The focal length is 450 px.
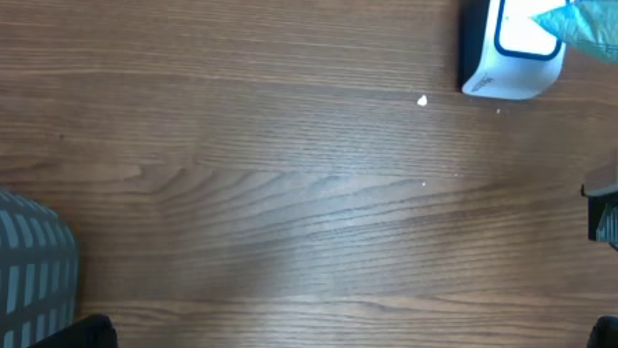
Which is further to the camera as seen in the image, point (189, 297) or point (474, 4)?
point (474, 4)

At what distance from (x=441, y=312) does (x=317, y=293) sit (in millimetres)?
131

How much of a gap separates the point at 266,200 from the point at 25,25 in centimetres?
27.4

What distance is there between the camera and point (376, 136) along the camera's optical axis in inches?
18.27

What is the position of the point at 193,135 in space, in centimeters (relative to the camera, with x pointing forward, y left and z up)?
(44.2, 11.0, 3.7)

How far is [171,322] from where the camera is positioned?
0.419 meters

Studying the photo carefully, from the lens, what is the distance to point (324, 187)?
451mm

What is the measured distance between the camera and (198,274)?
1.400 feet

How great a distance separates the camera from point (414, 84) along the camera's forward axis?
476 mm

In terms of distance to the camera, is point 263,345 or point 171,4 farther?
point 171,4

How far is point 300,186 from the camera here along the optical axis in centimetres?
44.8

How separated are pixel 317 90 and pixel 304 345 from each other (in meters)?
0.255

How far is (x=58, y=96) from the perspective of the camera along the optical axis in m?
0.432

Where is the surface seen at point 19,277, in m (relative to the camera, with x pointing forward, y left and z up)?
(0.271, 0.167, -0.060)

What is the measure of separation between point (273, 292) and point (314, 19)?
0.921ft

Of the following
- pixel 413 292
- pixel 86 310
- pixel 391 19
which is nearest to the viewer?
pixel 86 310

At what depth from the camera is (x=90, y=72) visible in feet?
1.437

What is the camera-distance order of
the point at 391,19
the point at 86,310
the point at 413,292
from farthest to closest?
the point at 391,19 → the point at 413,292 → the point at 86,310

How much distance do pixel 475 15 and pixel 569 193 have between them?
225mm

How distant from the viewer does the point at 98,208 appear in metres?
0.424

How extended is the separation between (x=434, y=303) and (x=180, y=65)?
0.348 m

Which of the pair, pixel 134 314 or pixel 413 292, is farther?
pixel 413 292

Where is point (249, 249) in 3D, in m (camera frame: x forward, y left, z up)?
(0.435, 0.056, -0.073)
